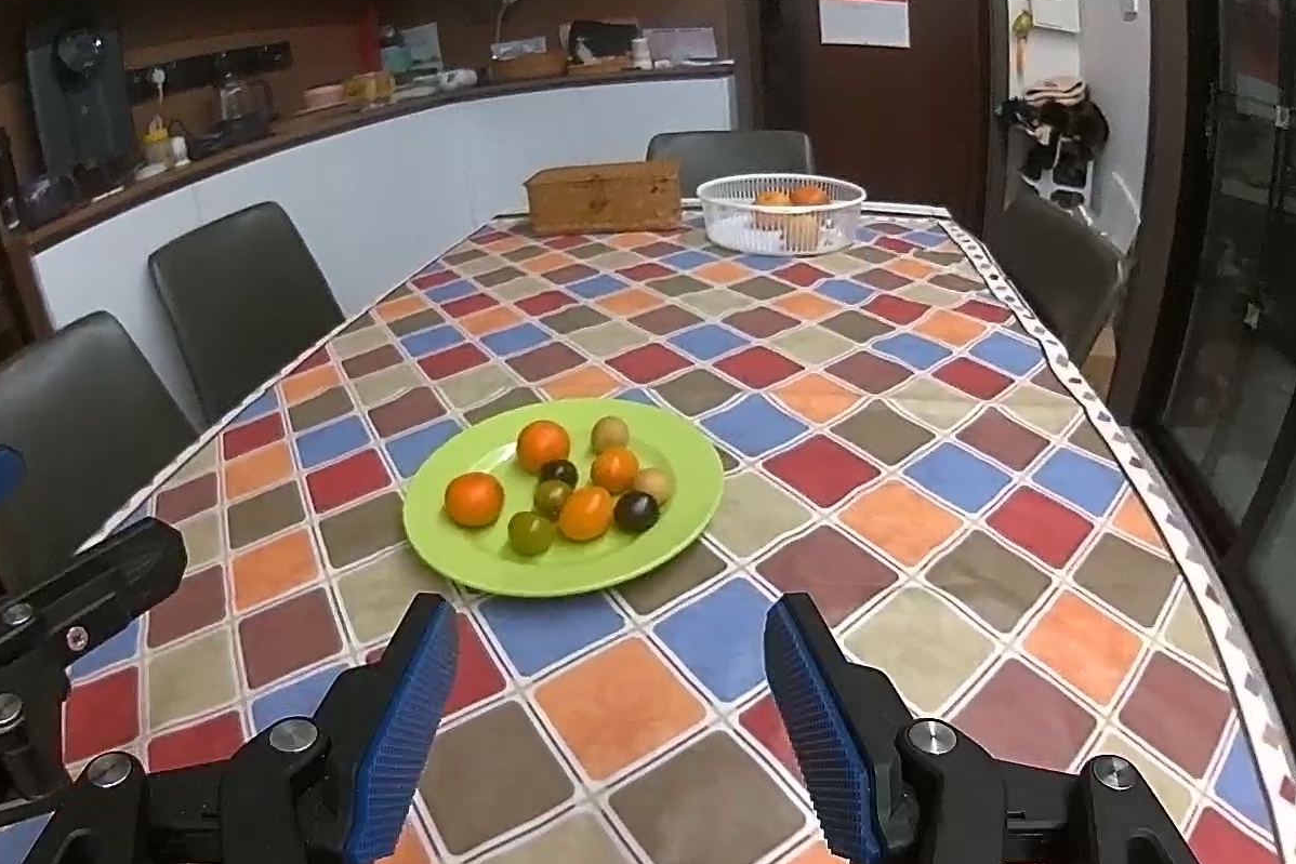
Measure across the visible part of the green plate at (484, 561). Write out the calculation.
Physical size ≈ 21.9 cm
Edges: (404, 512), (722, 484)
Size in the image = √((722 - 404)² + (512 - 484)²) = 319 px
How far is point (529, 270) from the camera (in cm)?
95.8
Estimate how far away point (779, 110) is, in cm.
224.8
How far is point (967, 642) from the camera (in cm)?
32.2
